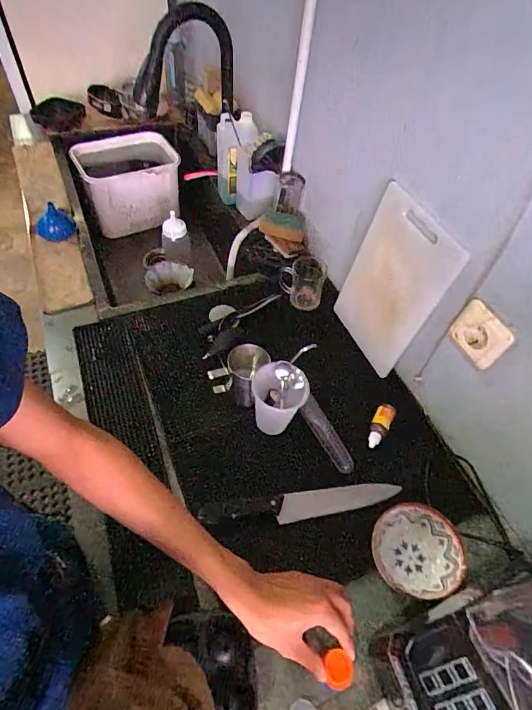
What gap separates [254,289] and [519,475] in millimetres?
602

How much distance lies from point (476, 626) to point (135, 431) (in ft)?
1.825

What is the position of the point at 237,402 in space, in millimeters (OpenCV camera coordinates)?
(-49, 84, 732)

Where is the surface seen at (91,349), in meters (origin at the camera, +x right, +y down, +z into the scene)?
(-0.336, -0.010, 0.799)

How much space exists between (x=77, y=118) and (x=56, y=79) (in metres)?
0.130

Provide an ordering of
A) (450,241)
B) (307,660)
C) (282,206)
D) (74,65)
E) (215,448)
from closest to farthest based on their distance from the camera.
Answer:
1. (307,660)
2. (450,241)
3. (215,448)
4. (282,206)
5. (74,65)

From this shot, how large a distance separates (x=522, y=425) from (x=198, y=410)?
0.508 metres

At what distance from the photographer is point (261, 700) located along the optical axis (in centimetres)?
51.2

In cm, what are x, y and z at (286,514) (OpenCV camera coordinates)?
(3.1, 24.4, 63.4)

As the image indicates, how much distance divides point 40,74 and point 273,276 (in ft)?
3.698

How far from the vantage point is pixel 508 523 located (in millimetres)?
633

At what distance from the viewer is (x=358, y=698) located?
516 millimetres

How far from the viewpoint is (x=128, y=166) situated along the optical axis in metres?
1.323

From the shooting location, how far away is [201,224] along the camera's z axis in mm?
1284

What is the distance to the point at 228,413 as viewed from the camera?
73.3 cm

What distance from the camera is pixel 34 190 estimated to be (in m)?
1.063

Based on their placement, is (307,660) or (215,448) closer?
(307,660)

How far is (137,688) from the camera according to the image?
32.9 cm

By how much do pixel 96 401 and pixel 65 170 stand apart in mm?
759

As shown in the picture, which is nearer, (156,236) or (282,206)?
(282,206)

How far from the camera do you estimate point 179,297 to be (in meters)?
0.932

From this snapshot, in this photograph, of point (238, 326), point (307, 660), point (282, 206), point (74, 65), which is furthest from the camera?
point (74, 65)

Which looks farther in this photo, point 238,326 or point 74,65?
point 74,65
